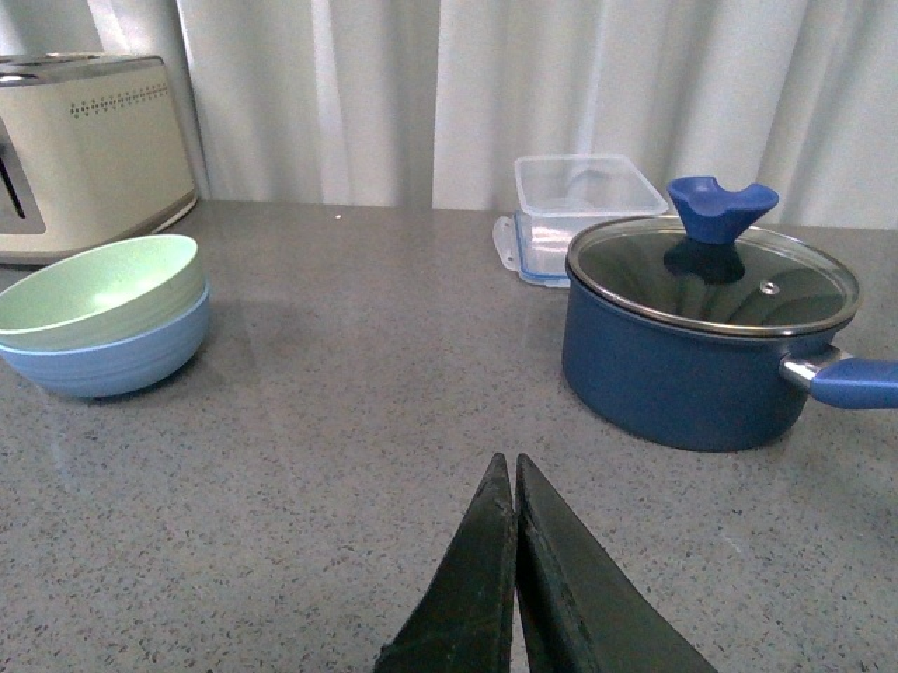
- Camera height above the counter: 22.2 cm
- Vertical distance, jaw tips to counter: 15.1 cm
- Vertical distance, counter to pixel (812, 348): 7.2 cm
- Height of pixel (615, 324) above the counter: 7.1 cm
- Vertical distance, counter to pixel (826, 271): 9.0 cm
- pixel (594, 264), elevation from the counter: 8.9 cm
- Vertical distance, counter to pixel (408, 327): 0.0 cm
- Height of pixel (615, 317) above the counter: 7.6 cm
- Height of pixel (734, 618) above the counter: 0.0 cm
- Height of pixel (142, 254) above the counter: 6.4 cm
